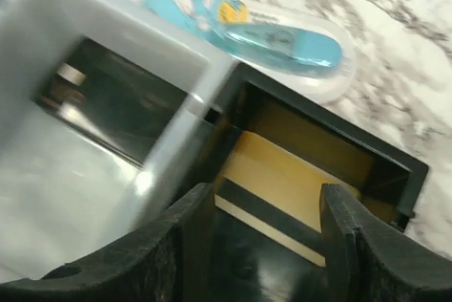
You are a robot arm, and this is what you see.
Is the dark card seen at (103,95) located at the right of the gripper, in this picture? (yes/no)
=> No
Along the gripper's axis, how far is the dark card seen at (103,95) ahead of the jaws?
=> About 0.108m
